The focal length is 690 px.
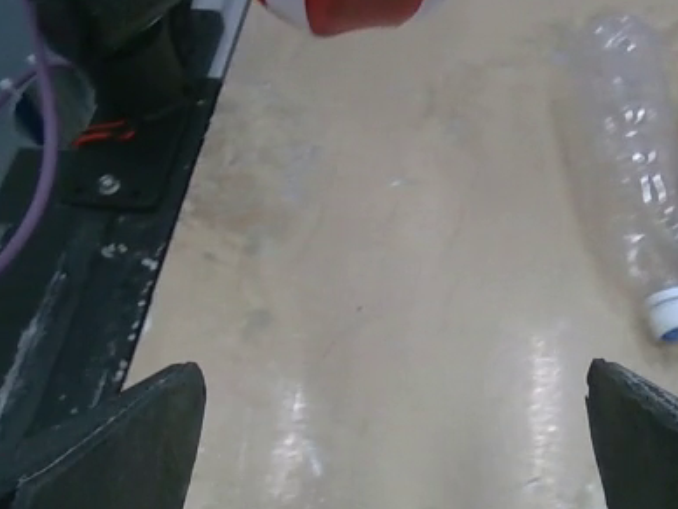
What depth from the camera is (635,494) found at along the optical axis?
0.366ft

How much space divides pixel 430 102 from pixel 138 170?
0.212 meters

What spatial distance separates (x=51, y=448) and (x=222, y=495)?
0.938 ft

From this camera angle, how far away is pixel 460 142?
0.482 meters

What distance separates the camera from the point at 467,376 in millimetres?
385

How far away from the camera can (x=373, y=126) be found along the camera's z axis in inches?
19.67

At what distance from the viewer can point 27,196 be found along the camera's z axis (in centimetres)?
48.8

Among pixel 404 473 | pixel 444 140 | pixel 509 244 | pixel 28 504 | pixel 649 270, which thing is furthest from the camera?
pixel 444 140

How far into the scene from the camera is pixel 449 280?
421 millimetres

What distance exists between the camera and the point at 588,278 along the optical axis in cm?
41.0

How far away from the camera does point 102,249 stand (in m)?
0.460

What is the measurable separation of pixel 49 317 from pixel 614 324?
0.340 metres

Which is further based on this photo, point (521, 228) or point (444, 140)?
point (444, 140)

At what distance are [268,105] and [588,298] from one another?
271mm

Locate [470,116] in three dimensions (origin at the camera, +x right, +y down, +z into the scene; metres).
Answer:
(0.095, -0.099, 0.495)

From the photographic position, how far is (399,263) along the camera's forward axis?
1.418 feet

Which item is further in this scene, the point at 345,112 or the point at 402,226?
the point at 345,112

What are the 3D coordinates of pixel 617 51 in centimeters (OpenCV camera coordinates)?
(17.8, -12.9, 43.1)

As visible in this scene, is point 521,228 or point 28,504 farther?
point 521,228

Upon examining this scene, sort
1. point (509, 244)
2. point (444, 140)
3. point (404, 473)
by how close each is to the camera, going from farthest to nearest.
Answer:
1. point (444, 140)
2. point (509, 244)
3. point (404, 473)

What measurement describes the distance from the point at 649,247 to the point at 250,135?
28.3cm

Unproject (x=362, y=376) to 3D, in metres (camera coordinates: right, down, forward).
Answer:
(0.014, 0.070, 0.393)

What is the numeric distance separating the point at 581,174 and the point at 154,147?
294 mm
